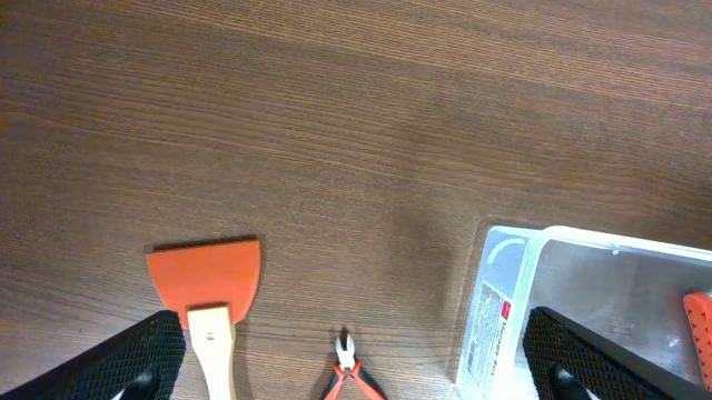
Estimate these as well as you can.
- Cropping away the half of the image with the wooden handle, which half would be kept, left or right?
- Right
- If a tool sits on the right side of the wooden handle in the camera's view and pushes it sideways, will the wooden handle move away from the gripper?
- Yes
